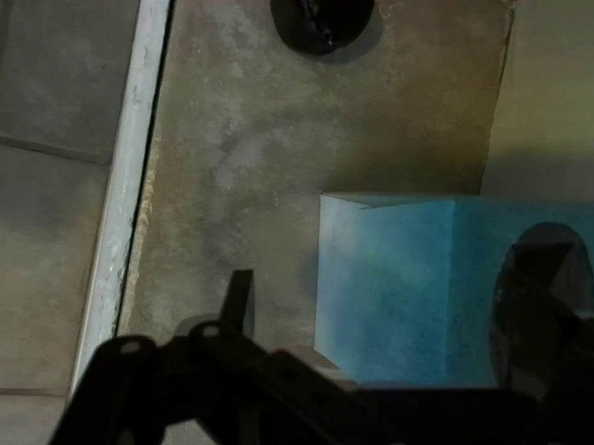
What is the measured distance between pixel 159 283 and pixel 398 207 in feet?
0.479

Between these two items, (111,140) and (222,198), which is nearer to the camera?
(222,198)

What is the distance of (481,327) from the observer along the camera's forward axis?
198 mm

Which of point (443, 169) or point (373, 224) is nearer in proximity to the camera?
point (373, 224)

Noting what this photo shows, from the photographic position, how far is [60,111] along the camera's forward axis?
1.840 feet

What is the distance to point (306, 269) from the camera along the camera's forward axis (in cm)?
30.5

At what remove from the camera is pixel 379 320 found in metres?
0.238

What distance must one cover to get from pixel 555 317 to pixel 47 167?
0.587m

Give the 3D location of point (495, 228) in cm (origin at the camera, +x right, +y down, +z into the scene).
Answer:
(8.6, 0.3, 19.7)

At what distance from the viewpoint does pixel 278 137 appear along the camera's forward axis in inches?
11.43

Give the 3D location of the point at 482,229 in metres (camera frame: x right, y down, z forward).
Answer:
(0.079, 0.003, 0.194)

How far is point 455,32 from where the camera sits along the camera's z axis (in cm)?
33.6

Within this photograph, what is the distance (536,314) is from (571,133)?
0.215m

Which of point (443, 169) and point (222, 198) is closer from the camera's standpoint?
point (222, 198)

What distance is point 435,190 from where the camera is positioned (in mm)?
341

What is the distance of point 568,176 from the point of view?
11.63 inches

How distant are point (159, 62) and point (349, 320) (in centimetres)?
18.7
